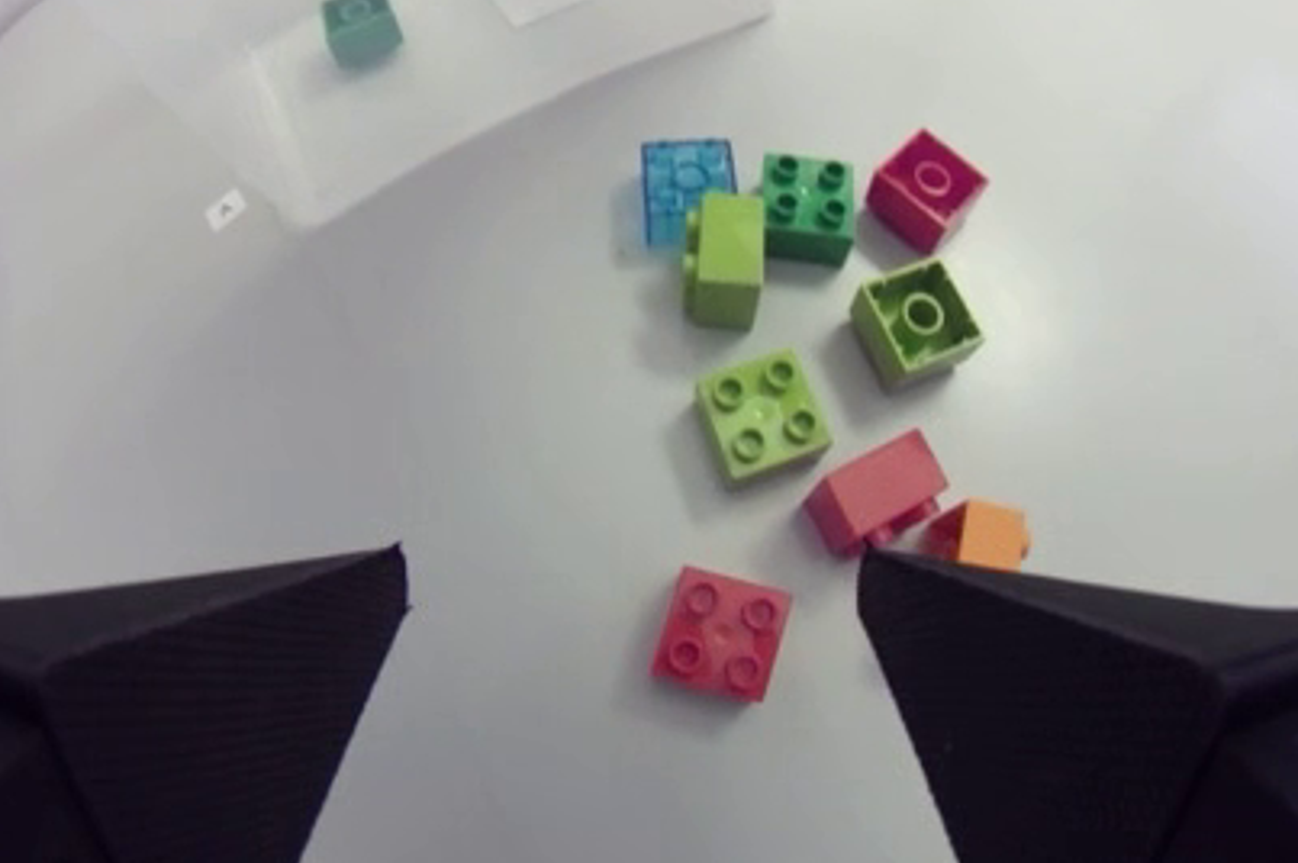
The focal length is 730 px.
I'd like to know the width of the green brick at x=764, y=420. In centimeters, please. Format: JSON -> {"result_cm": 3.2}
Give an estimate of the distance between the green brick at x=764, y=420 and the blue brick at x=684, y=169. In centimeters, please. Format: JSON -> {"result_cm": 9.2}
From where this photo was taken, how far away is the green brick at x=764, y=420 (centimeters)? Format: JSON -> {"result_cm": 20.7}
